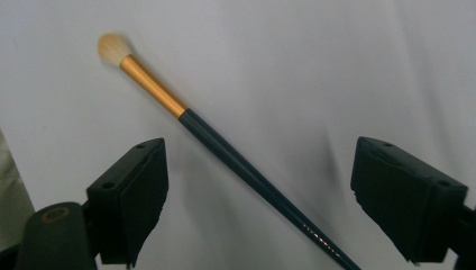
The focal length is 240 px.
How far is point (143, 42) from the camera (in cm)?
10.9
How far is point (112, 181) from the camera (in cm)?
6.3
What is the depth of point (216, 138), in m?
0.107
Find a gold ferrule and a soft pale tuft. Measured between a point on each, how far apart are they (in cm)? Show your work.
Gold ferrule: at (131, 65), depth ≈ 10.3 cm
Soft pale tuft: at (112, 47), depth ≈ 10.3 cm
Difference across the image ≈ 1.1 cm
Depth difference = 10.3 - 10.3 = 0.0 cm
Total distance = sqrt(difference across the image^2 + depth difference^2) = sqrt(1.1^2 + 0.0^2) = 1.1 cm
